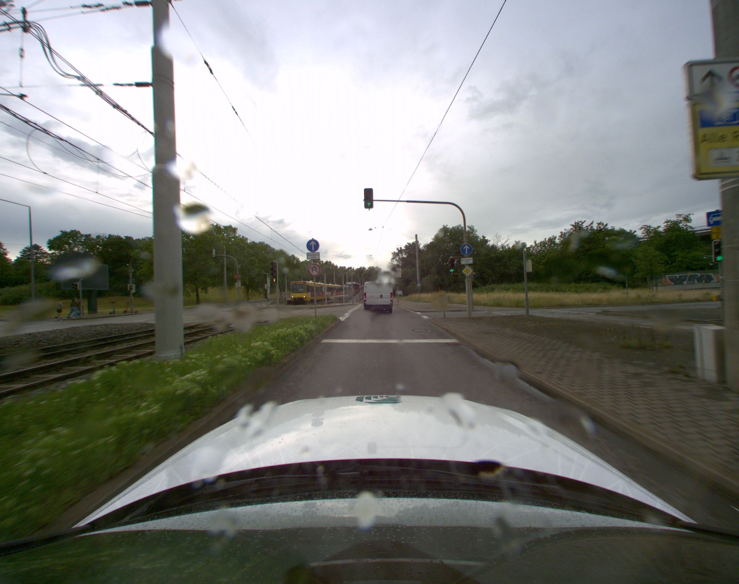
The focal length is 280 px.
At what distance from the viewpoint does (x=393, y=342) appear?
312 inches

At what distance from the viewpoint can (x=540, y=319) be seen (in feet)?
39.0

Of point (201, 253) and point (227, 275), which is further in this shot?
point (201, 253)

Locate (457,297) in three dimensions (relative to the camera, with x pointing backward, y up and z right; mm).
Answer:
(-29777, -804, 8885)

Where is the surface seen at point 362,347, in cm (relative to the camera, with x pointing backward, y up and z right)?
(-730, -149, -33)

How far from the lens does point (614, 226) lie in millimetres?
49917

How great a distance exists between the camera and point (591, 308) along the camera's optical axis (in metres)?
17.7

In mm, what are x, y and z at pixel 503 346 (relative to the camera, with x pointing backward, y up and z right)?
(-6775, -1364, 3154)

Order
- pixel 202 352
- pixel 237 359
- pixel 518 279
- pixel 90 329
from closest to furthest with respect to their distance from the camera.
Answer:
1. pixel 237 359
2. pixel 202 352
3. pixel 90 329
4. pixel 518 279

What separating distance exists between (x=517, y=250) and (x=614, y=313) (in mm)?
31630

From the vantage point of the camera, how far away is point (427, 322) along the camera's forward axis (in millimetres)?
12578

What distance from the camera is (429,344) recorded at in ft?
25.0

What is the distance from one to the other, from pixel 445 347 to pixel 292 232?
337 inches

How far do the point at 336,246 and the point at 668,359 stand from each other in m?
11.1

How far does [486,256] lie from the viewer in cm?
4432

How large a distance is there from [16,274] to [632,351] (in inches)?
4986

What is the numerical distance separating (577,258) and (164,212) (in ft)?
169

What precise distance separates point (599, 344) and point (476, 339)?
2.79 metres

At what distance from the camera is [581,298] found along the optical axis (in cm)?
2188

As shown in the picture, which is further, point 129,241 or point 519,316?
point 129,241

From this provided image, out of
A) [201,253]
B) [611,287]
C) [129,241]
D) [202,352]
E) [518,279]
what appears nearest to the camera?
[202,352]

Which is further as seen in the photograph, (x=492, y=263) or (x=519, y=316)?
(x=492, y=263)

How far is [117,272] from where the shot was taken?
5474 centimetres
